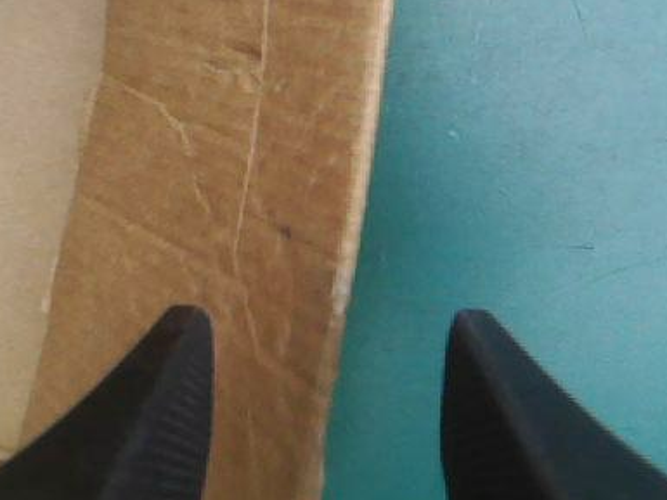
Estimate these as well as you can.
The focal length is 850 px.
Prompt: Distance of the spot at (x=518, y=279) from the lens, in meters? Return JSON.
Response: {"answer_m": 0.248}

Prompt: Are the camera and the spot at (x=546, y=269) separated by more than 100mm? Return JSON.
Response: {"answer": true}

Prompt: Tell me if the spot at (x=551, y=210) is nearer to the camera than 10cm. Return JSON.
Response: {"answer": false}

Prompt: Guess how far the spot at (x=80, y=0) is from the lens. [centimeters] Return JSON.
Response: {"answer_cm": 23.4}

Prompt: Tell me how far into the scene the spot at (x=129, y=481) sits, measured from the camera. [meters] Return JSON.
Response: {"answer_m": 0.080}

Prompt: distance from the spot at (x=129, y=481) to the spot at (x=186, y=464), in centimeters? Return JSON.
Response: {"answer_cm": 2.7}

